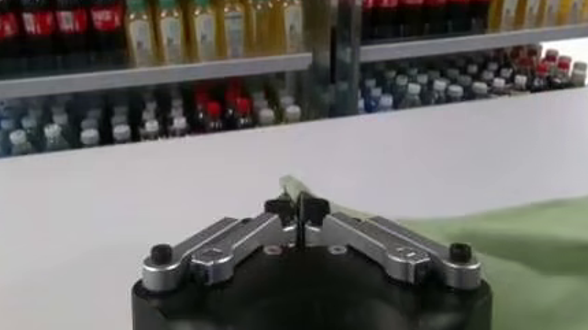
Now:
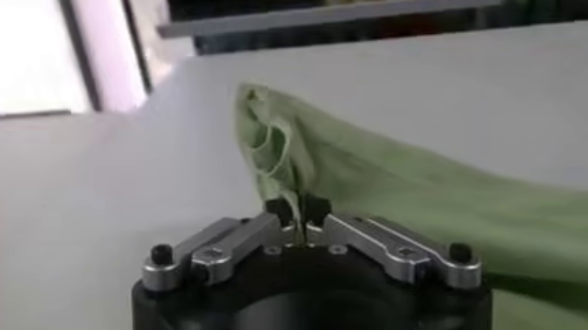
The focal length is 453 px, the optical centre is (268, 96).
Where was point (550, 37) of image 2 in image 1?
[364, 132]
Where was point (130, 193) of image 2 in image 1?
out of view
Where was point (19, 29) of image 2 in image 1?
out of view
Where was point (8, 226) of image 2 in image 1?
out of view
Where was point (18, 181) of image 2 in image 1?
out of view
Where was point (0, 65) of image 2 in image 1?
out of view
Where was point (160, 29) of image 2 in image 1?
out of view
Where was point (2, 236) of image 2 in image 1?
out of view
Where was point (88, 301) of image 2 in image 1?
out of view
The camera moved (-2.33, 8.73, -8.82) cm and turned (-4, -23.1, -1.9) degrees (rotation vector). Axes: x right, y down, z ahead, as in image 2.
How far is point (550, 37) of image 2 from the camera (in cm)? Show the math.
Same point in image 1: (364, 132)
Lens distortion: small
Corrected for the turn = (364, 132) rotated by (4, 23.1, 1.9) degrees = (584, 111)
Shift in y = 111 − 37 = 74 px
Pixels from centre = 111 − 96 = 15 px
Depth = (focal length × move down − pixels from centre × move ahead) / shift = (453 × 8.73 − 15 × (-8.82)) / 74 = (3954.69 − (-132.3)) / 74 = 4086.99 / 74 = 55.2 cm
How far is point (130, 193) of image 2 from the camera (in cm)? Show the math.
Same point in image 1: out of view, so can't triangulate
Depth by eye ≈ 38.4 cm
